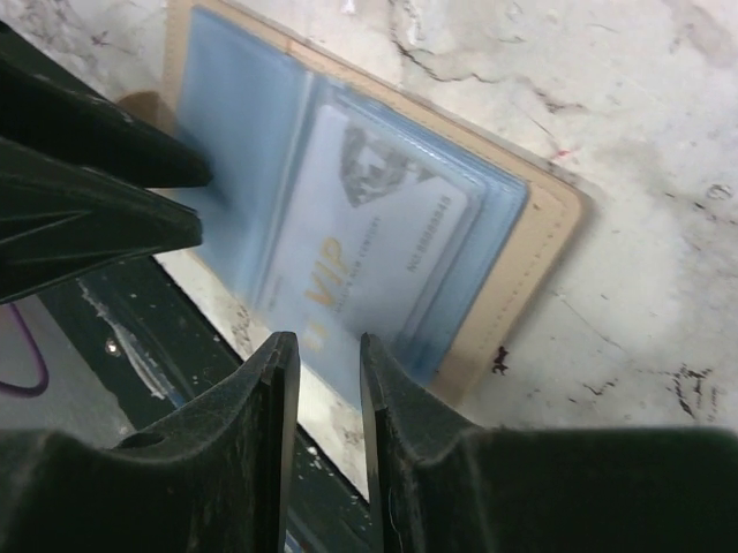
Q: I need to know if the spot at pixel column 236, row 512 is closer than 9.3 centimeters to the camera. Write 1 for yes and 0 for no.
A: 1
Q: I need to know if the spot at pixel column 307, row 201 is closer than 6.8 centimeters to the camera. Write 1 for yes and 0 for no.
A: 0
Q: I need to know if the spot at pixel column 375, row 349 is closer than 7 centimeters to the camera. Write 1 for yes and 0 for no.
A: 0
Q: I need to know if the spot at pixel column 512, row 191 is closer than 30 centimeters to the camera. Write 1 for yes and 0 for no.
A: 1
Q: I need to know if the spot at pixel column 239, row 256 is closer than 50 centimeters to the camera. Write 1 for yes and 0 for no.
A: 1
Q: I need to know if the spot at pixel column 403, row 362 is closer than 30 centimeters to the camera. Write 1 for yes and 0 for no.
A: 1
